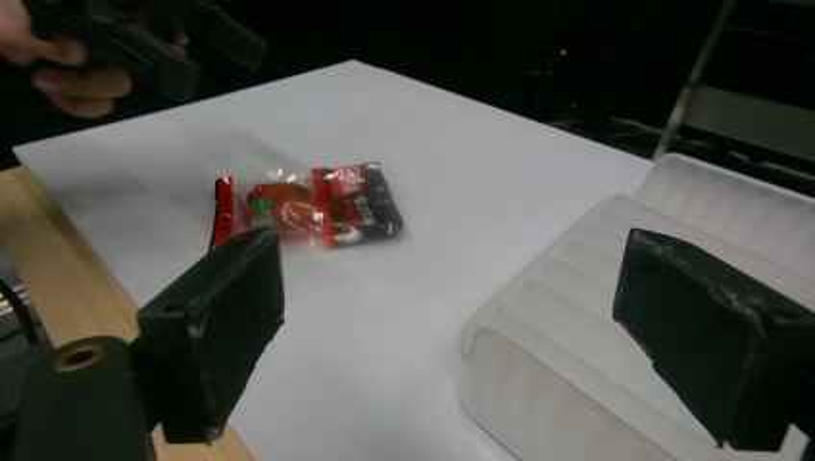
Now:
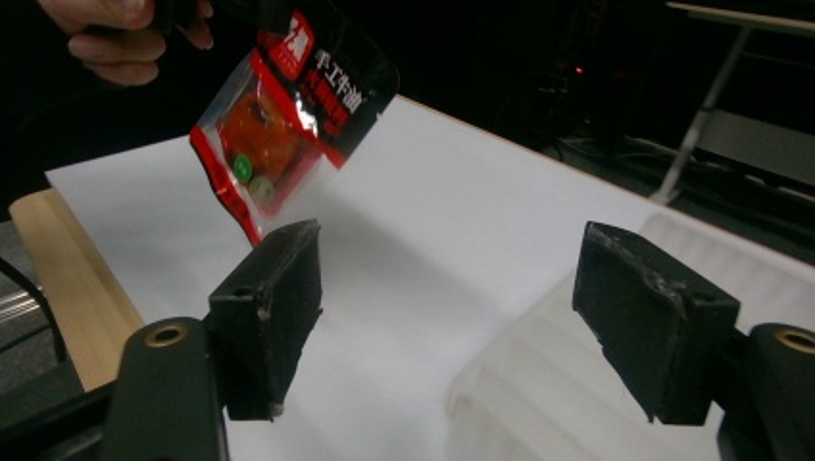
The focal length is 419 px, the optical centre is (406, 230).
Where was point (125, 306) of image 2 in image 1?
[107, 280]
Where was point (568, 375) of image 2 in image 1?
[588, 313]
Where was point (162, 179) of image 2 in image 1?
[142, 153]
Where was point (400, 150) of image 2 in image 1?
[391, 119]
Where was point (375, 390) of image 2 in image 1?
[380, 348]
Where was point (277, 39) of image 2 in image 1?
moved
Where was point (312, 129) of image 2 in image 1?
moved
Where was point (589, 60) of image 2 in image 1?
[573, 43]
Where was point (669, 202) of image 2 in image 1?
hidden
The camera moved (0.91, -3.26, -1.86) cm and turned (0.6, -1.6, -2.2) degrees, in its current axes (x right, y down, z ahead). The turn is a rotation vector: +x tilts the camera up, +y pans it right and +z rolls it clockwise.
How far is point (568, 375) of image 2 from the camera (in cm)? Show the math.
In image 1: (588, 313)
Lens distortion: small
Without the rotation = (588, 313) rotated by (-0.6, 1.6, 2.2) degrees = (599, 326)
Parallax in y = 326 - 375 = -49 px
Pixels from centre = 326 - 230 = 96 px
Depth = (focal length * move down - pixels from centre * move ahead) / parallax = (419 * (-3.26) - 96 * (-1.86)) / (-49) = (-1365.94 - (-178.56)) / (-49) = -1187.38 / (-49) = 24.2 cm
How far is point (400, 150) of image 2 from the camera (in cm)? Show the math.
In image 1: (391, 119)
Lens distortion: small
Without the rotation = (391, 119) rotated by (-0.6, 1.6, 2.2) degrees = (407, 123)
Parallax in y = 123 - 150 = -27 px
Pixels from centre = 123 - 230 = -107 px
Depth = (focal length * move down - pixels from centre * move ahead) / parallax = (419 * (-3.26) - (-107) * (-1.86)) / (-27) = (-1365.94 - 199.02) / (-27) = -1564.96 / (-27) = 58.0 cm
